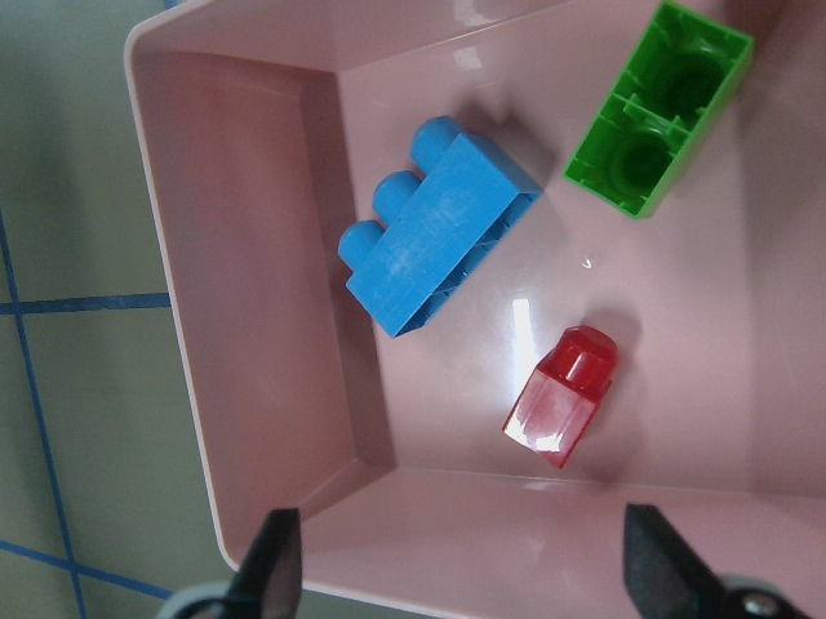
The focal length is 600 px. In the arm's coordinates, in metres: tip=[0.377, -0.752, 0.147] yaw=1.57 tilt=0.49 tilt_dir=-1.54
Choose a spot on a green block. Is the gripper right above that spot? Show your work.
Green block: pixel (687, 67)
Where the gripper would land: (567, 411)
Error right in the image ~ 0.044 m
Error up in the image ~ 0.134 m
Image right, in the arm's axes = (cos(yaw), sin(yaw)) = (cos(1.57), sin(1.57)) = (0.001, 1.000)
Image up, in the arm's axes = (-sin(yaw), cos(yaw)) = (-1.000, 0.001)
Move = error right * image right + error up * image up = 0.044 * (0.001, 1.000) + 0.134 * (-1.000, 0.001) = (-0.134, 0.044) m
Goal = tip + move = (0.377, -0.752) + (-0.134, 0.044) = (0.243, -0.708) m
Distance to move = sqrt((-0.134)**2 + 0.044**2) = 0.141 m
Lined up (within 0.02 m)? 0.141 >= 0.02, so no
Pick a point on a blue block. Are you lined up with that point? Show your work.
Blue block: pixel (445, 218)
Where the gripper would land: (567, 411)
Error right in the image ~ -0.053 m
Error up in the image ~ 0.084 m
Image right, in the arm's axes = (cos(yaw), sin(yaw)) = (cos(1.57), sin(1.57)) = (0.001, 1.000)
Image up, in the arm's axes = (-sin(yaw), cos(yaw)) = (-1.000, 0.001)
Move = error right * image right + error up * image up = -0.053 * (0.001, 1.000) + 0.084 * (-1.000, 0.001) = (-0.084, -0.053) m
Goal = tip + move = (0.377, -0.752) + (-0.084, -0.053) = (0.293, -0.805) m
Distance to move = sqrt((-0.084)**2 + (-0.053)**2) = 0.099 m
Lined up (within 0.02 m)? 0.099 >= 0.02, so no
